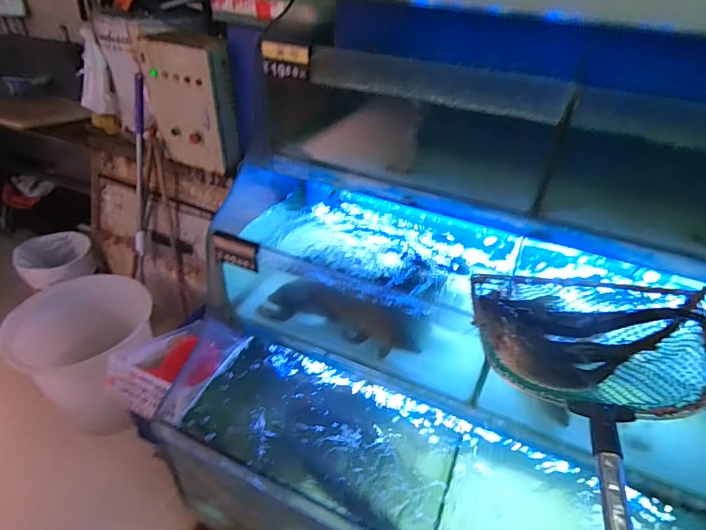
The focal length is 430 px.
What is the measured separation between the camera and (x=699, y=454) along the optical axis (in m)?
0.919

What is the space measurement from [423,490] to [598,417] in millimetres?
681

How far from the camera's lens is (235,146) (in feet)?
5.094

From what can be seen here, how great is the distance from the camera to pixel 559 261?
3.747ft

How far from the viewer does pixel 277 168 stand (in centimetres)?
119.5

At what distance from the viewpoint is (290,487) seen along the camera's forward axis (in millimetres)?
1019

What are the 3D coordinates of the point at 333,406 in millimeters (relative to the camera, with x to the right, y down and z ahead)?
(-54, 398, 1193)

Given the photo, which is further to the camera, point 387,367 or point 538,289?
point 387,367

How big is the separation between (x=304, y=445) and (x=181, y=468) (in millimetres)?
358

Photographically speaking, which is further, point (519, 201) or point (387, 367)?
point (387, 367)

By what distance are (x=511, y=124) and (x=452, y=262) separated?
0.354 meters

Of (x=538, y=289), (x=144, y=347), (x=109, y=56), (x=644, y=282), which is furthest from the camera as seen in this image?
(x=109, y=56)

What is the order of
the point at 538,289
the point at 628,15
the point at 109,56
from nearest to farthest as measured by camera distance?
the point at 538,289, the point at 628,15, the point at 109,56

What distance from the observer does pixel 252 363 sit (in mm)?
1276

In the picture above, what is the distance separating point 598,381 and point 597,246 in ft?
1.386

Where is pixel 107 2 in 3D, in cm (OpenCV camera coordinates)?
(-88.7, -94.9, 153.7)

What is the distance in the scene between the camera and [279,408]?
1176mm

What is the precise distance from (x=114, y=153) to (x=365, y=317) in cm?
139.8

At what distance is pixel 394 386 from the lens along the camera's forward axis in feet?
3.537

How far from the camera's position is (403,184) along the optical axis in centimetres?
106.9

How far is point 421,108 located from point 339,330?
1.984 feet

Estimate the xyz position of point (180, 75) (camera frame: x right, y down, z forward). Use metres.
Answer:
(-0.569, -0.625, 1.402)
